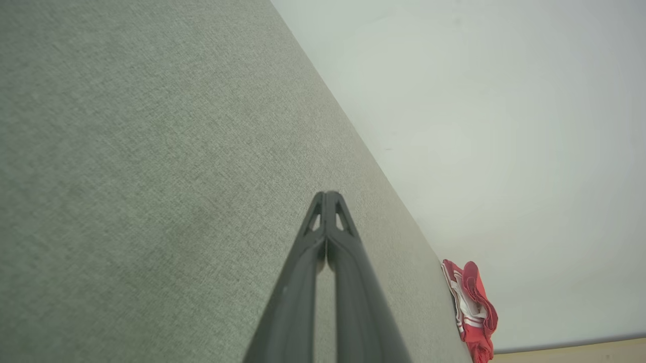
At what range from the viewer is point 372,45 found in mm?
526

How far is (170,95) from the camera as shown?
164mm

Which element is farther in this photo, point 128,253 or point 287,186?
point 287,186

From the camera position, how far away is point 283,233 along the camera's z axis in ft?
0.659

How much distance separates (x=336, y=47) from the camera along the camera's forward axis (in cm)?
53.8

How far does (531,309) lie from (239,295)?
1259mm

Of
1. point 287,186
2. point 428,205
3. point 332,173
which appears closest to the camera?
point 287,186

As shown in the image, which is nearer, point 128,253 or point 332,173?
point 128,253

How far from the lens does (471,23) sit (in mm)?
476

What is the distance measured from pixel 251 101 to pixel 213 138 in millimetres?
68

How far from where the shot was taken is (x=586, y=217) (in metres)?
0.678

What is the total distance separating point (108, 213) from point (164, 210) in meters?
0.026

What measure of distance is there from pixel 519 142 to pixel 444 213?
0.277 m

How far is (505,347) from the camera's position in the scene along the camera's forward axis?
3.613 ft

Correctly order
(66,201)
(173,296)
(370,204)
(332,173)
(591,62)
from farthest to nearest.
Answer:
(591,62) → (370,204) → (332,173) → (173,296) → (66,201)

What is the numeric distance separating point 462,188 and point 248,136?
2.226 feet

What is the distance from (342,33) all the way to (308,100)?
0.292 metres

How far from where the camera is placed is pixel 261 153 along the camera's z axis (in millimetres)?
212

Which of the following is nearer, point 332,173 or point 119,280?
point 119,280

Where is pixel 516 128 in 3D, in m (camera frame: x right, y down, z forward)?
(0.467, -0.157, 0.581)

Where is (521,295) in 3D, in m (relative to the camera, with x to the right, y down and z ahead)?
(0.765, 0.399, 0.916)

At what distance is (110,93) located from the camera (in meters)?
0.135

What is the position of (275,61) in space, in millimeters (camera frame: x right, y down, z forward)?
(-61, -165, 304)
